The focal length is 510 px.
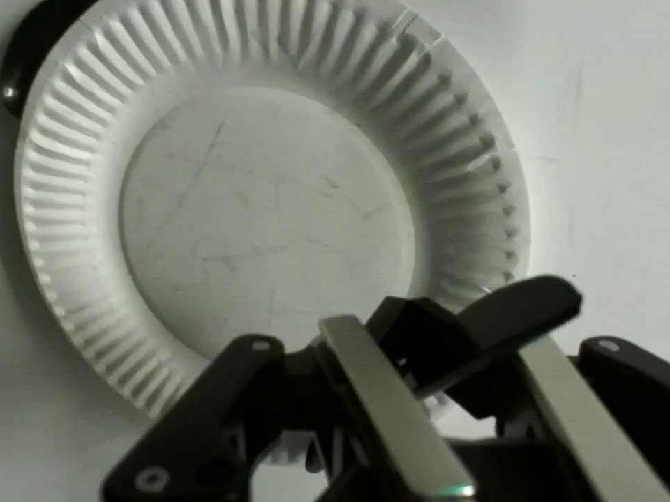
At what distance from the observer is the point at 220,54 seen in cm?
20.0

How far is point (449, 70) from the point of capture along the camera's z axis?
0.182m

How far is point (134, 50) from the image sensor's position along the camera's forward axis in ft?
0.649

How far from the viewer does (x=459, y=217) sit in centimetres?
20.7

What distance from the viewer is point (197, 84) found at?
0.209 m

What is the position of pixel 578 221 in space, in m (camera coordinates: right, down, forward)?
(0.096, -0.012, 0.205)

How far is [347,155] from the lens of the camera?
211 millimetres

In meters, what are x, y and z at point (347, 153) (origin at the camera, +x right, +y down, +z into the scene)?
(0.005, -0.040, 0.211)

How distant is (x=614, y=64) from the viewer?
18.4 cm

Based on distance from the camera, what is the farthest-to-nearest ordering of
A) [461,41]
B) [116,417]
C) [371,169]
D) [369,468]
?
[116,417] → [371,169] → [461,41] → [369,468]

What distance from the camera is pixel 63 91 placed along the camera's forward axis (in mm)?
207

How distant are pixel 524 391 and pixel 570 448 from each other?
18 millimetres

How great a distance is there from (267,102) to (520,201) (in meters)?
0.107

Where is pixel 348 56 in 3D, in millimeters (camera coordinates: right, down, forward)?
(5, -73, 192)

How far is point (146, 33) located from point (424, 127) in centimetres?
11.2

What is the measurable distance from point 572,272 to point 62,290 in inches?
9.20

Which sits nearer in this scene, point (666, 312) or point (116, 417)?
point (666, 312)

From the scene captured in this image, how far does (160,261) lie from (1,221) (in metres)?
0.092

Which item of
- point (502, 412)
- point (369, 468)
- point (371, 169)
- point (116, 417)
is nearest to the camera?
point (369, 468)

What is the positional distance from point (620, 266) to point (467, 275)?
0.059 metres

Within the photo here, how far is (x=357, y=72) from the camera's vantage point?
194 millimetres

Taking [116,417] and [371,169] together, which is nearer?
[371,169]

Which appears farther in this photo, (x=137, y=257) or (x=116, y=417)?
(x=116, y=417)
